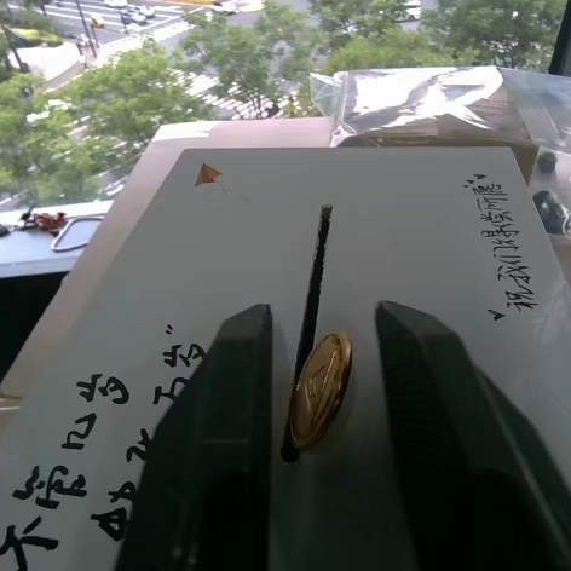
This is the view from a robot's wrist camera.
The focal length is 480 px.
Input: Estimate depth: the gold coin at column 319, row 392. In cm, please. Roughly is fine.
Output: 8 centimeters
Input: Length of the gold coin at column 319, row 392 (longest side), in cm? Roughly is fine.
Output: 2 centimeters
